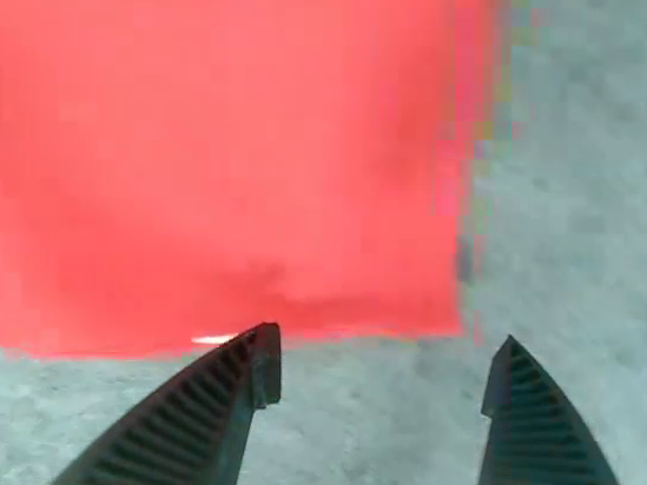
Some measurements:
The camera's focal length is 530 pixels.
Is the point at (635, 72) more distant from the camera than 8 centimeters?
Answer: Yes
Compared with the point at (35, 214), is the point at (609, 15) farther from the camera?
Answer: No
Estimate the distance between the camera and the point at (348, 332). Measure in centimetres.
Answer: About 21.5 centimeters
